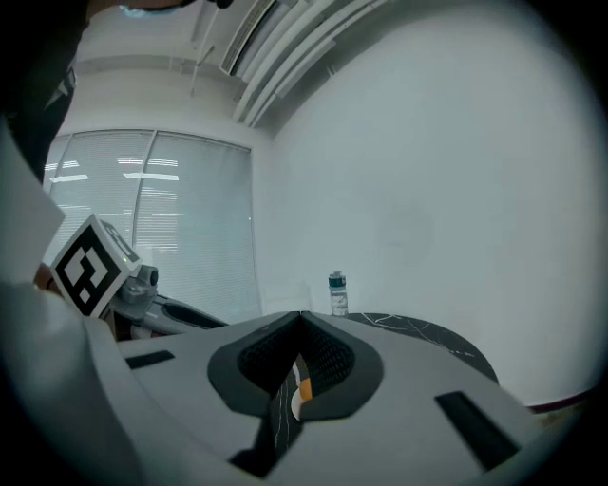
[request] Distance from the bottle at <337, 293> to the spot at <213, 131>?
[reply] 197.3 cm.
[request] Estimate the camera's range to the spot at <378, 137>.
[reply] 69.7 cm.
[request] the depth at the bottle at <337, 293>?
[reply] 54.7 cm.
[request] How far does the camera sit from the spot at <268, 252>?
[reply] 146.5 cm.
